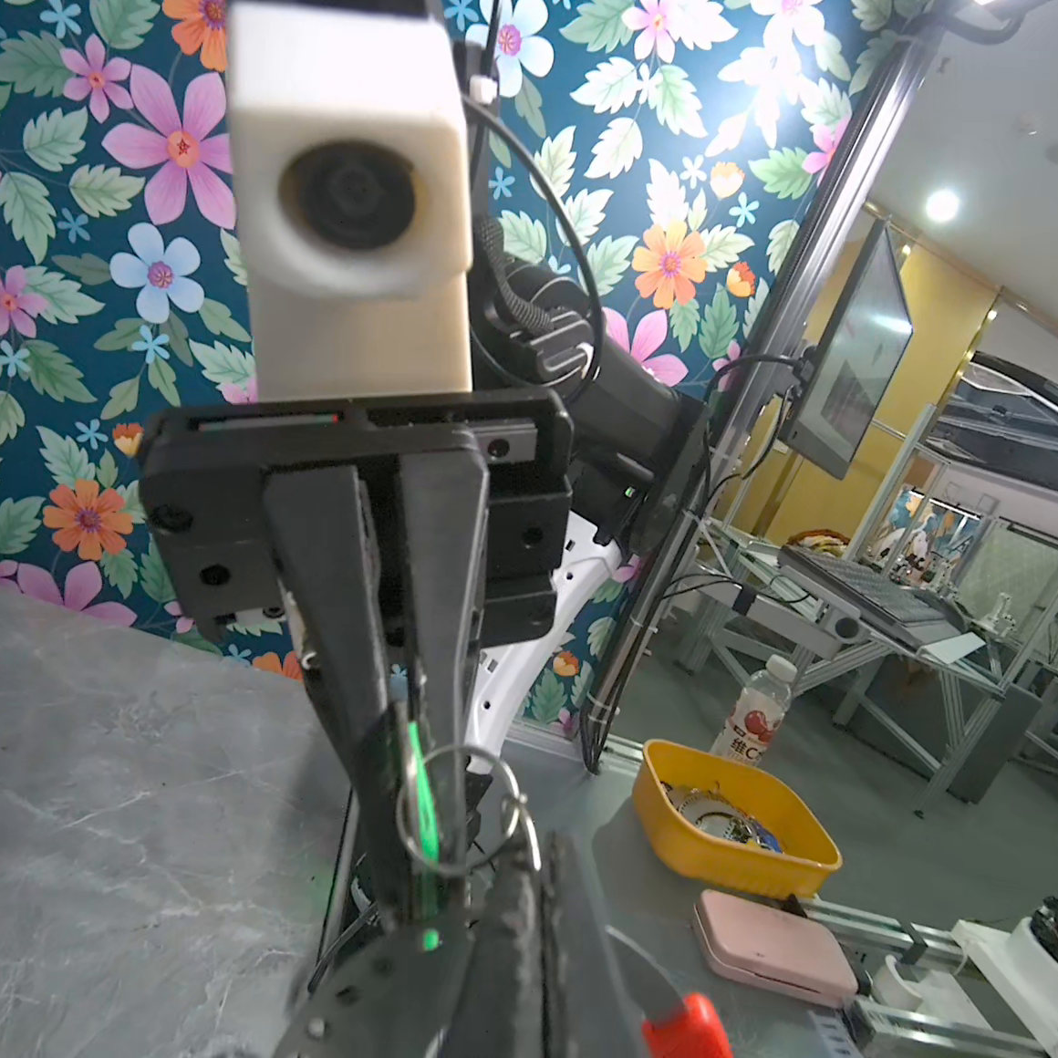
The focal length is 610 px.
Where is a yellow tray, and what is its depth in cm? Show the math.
Position in the image: (738, 866)
Edges: (633, 795), (841, 857)
Size in pixels = √((841 − 633)² + (857 − 795)²) = 217 px
Physical size ≈ 25.6 cm
Depth = focal length × physical size / size in pixels = 610 × 25.6 / 217 = 72.0 cm
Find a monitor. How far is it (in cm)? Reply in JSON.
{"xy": [866, 337], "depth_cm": 65.2}
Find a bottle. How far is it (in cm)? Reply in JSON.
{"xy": [768, 690], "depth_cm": 87.9}
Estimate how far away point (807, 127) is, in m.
0.675
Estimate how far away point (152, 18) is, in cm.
56.7
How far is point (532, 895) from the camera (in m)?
0.078
